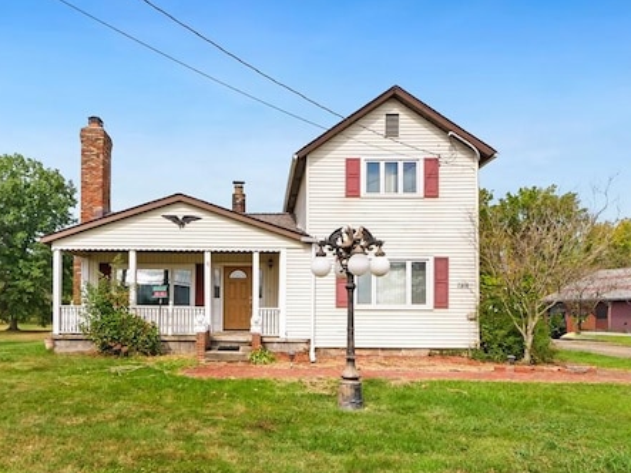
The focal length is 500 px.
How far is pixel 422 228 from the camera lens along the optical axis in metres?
13.9

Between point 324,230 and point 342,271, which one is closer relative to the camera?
point 342,271

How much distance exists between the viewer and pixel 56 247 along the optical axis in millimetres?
12408

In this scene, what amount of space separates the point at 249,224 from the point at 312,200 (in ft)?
6.21

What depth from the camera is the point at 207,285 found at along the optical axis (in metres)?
12.7

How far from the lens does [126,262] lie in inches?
552

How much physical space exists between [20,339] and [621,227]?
5132 cm

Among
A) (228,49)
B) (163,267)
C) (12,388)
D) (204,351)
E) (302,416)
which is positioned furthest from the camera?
(163,267)

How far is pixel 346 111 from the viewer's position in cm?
1367

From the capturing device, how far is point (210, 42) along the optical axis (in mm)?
9404

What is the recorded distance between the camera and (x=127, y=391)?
25.7 ft

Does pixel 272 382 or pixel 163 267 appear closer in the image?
pixel 272 382

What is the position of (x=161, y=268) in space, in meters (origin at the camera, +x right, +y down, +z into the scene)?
(-4.63, 0.96, 14.52)

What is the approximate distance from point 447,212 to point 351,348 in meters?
7.73

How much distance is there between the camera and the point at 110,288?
12478 mm

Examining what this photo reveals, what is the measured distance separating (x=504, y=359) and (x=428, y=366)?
262 cm

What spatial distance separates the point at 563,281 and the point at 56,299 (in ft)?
42.0

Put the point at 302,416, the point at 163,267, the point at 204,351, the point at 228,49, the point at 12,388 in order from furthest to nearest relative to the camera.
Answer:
1. the point at 163,267
2. the point at 204,351
3. the point at 228,49
4. the point at 12,388
5. the point at 302,416

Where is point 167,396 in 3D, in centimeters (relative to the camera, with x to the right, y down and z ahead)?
(-232, 250, 749)

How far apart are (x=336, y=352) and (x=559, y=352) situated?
7302mm

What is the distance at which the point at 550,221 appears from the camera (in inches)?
503

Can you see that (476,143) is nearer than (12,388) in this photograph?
No

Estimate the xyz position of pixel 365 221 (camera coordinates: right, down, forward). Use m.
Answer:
(1.32, -0.40, 13.85)
